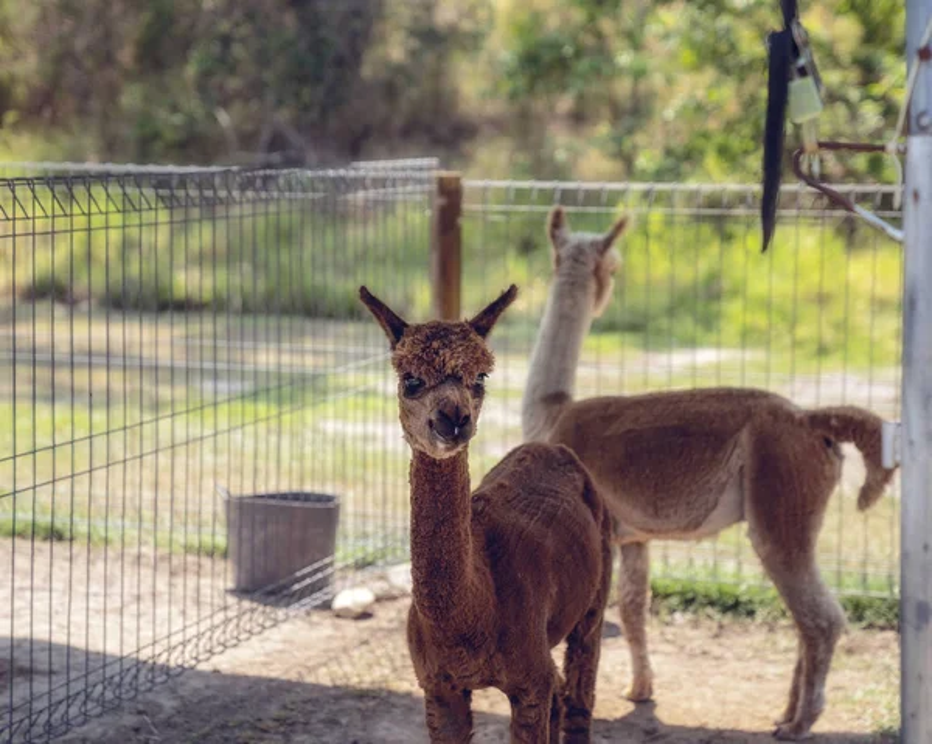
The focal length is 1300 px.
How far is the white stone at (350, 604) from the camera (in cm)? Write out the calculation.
Edges: (331, 603), (375, 603)
Real size ≈ 21.6 cm
Size in the image = 375 - 331 = 44 px
Distance = focal length × real size / size in the image = 1300 × 21.6 / 44 = 638.2 cm
